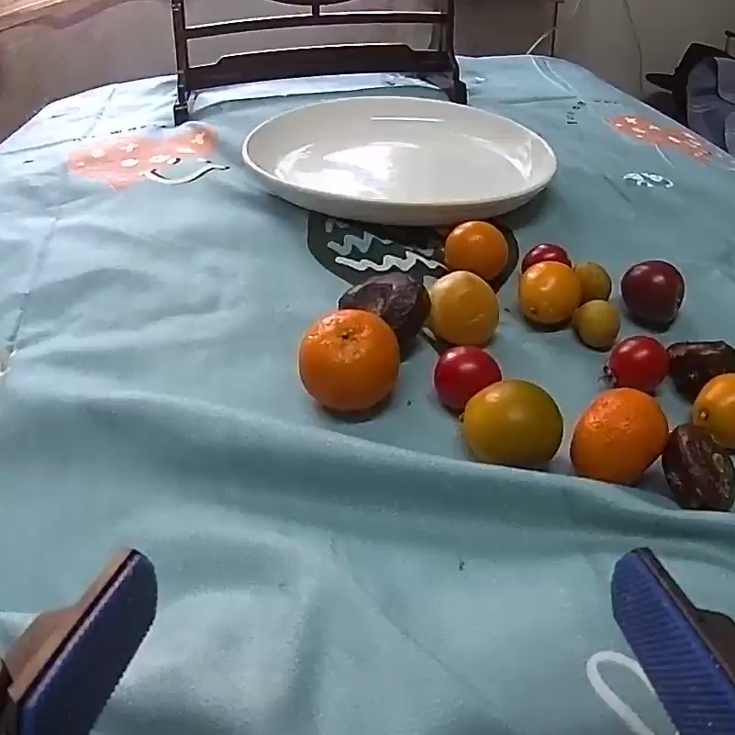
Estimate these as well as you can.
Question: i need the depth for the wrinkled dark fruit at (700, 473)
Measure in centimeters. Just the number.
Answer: 20.1

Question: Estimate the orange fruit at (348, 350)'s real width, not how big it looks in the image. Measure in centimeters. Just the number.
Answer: 4.4

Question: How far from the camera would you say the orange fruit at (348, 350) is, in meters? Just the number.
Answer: 0.239

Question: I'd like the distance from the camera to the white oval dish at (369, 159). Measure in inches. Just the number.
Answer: 18.4

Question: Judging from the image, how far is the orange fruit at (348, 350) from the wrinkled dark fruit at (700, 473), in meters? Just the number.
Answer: 0.157

